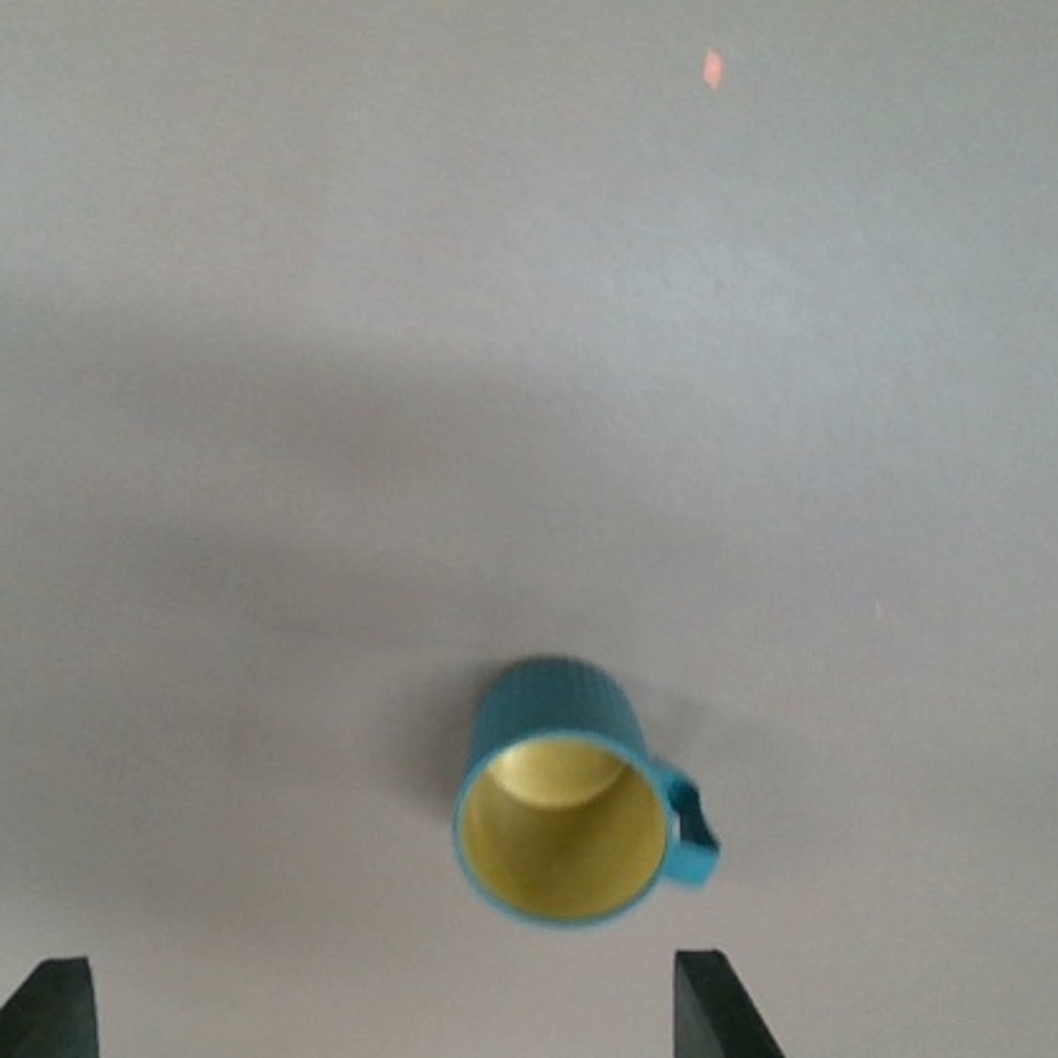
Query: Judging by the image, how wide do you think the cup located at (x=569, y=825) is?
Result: 8.4 cm
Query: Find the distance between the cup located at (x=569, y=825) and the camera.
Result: 43.7 cm
